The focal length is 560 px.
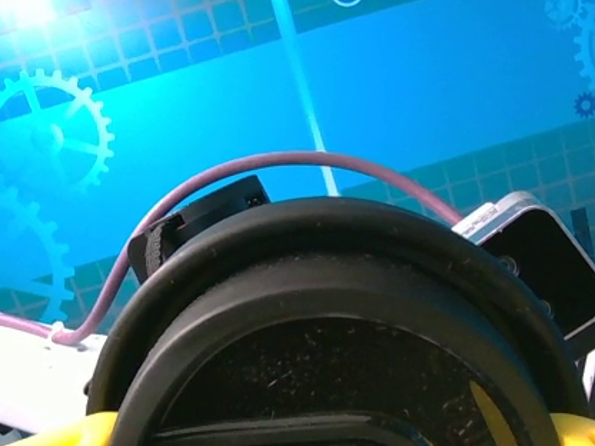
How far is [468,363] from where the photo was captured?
7.2 cm

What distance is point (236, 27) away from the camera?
0.668m

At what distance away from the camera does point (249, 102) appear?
682 millimetres

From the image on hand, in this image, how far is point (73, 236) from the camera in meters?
0.716

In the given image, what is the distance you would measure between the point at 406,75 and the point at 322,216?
628mm

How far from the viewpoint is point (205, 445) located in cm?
7.8

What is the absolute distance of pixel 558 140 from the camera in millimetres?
679

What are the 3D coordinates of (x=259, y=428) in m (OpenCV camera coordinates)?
(-0.005, 0.029, 0.078)

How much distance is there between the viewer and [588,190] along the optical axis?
0.687m

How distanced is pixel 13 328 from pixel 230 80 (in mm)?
408

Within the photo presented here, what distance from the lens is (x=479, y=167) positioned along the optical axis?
68.6 cm

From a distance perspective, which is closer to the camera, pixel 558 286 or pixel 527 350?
pixel 527 350

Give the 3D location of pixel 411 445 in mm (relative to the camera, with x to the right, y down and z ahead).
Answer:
(16, 31, 76)

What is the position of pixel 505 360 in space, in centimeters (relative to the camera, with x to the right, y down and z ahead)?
(2.8, 1.9, 7.3)

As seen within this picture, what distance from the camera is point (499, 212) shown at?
176 millimetres

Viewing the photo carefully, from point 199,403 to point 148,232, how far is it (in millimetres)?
170

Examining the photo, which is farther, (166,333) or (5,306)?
(5,306)

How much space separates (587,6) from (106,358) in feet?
2.405

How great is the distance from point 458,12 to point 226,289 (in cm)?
66.6

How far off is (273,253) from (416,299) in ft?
0.080

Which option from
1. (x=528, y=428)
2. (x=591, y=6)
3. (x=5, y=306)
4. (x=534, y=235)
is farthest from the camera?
(x=5, y=306)

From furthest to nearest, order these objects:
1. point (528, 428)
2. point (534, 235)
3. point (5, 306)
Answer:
1. point (5, 306)
2. point (534, 235)
3. point (528, 428)

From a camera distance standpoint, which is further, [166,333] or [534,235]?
[534,235]
